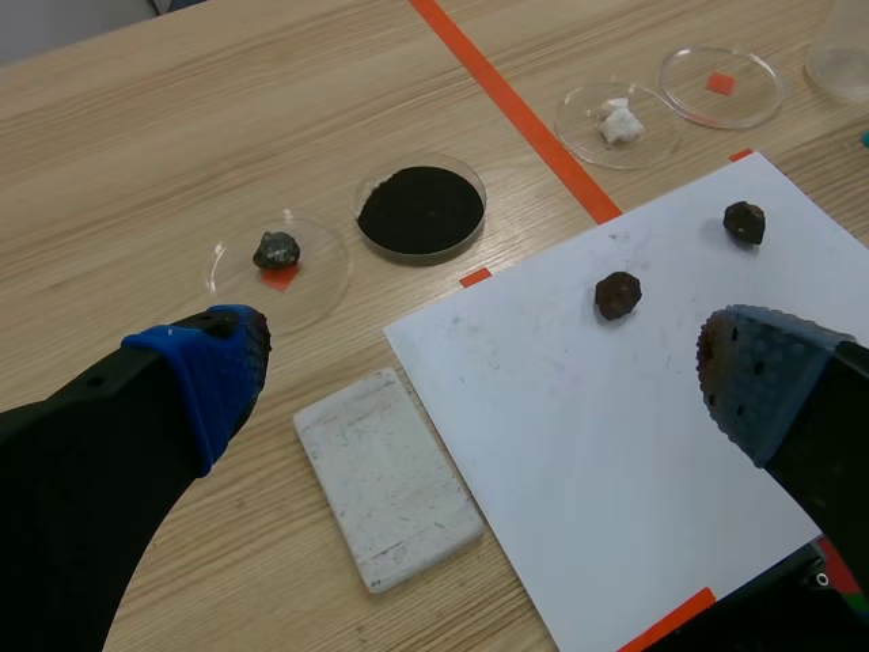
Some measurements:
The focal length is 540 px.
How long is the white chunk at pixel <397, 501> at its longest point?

10.0 centimetres.

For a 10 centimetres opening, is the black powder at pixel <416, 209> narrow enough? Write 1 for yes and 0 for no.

1

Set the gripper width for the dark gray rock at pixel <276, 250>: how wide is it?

2.7 centimetres.

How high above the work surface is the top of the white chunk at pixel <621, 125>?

1.5 centimetres.

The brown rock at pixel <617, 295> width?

2.7 centimetres.

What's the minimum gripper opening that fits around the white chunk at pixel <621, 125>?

2.5 centimetres.

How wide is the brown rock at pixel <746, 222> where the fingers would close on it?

2.5 centimetres.

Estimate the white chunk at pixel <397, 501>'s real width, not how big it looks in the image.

6.0 centimetres.

